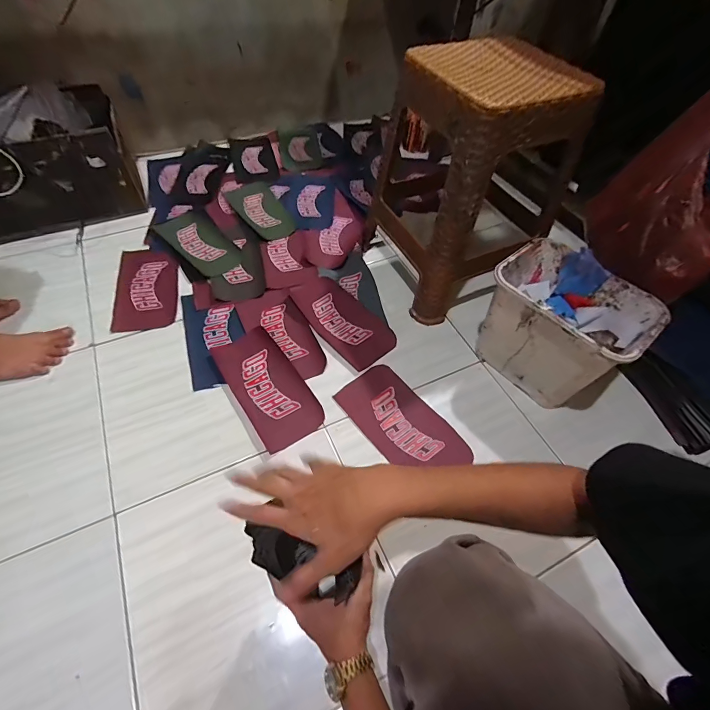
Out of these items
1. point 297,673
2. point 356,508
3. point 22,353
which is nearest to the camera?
point 356,508

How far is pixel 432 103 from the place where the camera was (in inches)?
26.78

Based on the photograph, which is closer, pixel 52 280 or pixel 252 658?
pixel 252 658

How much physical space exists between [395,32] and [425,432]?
149.8 centimetres

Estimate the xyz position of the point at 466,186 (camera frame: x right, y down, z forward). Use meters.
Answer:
(0.203, -0.308, 0.687)

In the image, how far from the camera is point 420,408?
2.633ft

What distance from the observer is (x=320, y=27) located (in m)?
1.28

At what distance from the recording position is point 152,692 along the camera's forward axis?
0.54 metres

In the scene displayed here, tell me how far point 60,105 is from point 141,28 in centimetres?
31.7

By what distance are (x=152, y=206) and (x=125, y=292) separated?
0.38 m

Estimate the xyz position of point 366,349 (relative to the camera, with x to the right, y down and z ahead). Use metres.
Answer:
(0.027, -0.014, 0.884)

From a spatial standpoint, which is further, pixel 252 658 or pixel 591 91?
pixel 591 91

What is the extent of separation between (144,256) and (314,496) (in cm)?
95.2

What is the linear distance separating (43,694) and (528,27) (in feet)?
7.82

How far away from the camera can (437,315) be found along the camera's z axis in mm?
914

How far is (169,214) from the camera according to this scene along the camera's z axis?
3.705 ft

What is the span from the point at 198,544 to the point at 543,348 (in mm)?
728

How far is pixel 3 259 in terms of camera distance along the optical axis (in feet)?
3.29

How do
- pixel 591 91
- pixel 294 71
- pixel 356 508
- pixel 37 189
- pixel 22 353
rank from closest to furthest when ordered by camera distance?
pixel 356 508, pixel 591 91, pixel 22 353, pixel 37 189, pixel 294 71

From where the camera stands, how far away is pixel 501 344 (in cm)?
80.4

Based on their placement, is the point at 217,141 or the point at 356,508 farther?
the point at 217,141

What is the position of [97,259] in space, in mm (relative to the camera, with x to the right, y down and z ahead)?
(-699, -260, 1022)

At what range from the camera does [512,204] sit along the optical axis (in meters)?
1.01
